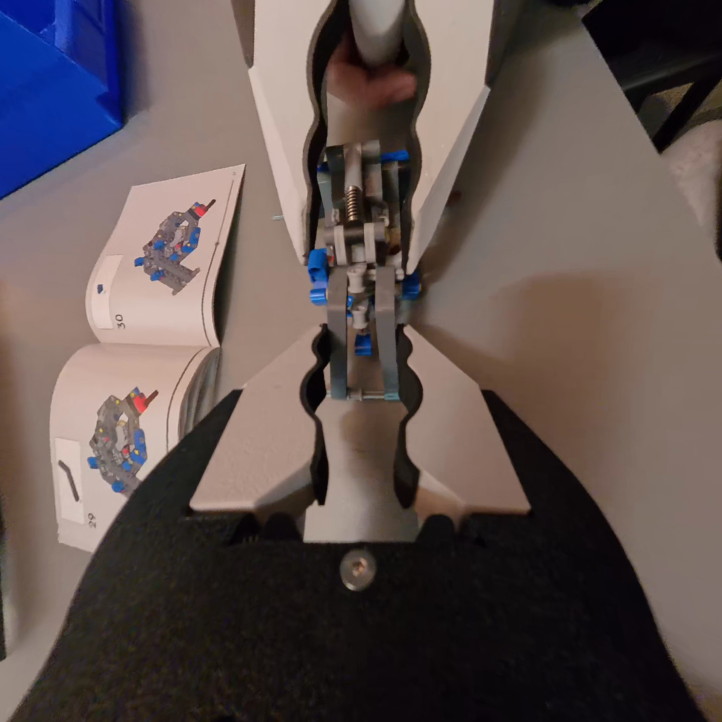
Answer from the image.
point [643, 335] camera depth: 13 cm
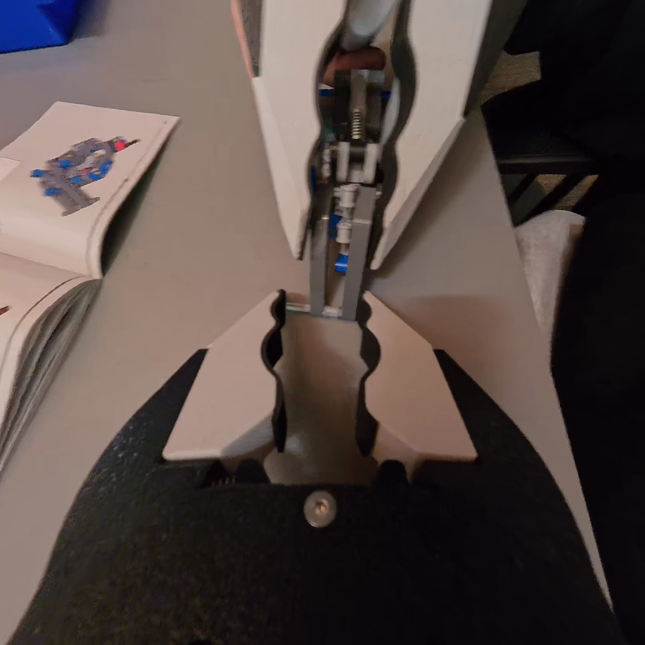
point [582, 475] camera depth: 14 cm
